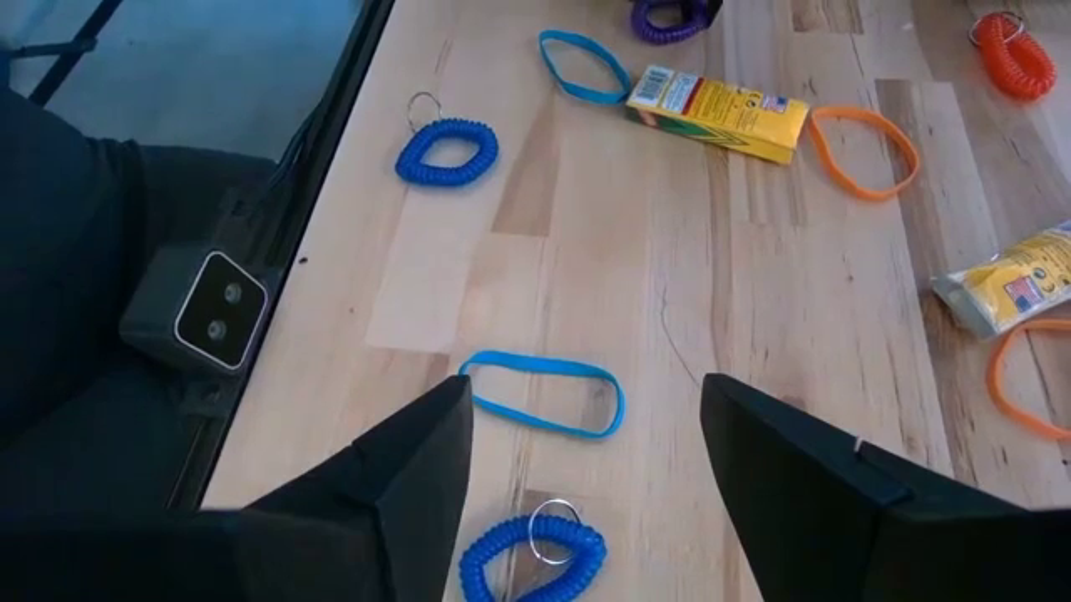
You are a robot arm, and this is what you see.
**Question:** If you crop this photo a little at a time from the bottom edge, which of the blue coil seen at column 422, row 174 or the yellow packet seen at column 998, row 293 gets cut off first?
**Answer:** the yellow packet

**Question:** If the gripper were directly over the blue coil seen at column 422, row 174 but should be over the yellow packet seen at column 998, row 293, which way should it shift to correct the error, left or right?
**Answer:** right

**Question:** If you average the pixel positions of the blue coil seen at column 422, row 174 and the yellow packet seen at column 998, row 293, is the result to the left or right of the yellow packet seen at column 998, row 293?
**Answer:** left

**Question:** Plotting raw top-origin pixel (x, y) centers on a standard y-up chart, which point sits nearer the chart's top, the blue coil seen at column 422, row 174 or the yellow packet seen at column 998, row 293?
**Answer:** the yellow packet

